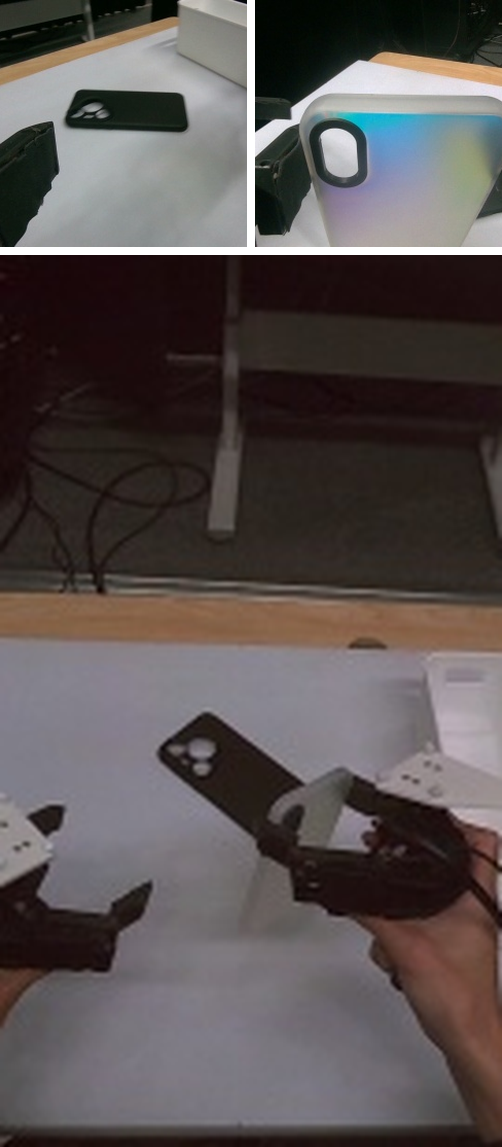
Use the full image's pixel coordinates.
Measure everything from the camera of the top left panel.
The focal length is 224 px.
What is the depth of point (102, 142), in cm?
27.8
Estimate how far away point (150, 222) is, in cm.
20.8
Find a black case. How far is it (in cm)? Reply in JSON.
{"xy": [133, 109], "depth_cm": 31.0}
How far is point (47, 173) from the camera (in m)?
0.08
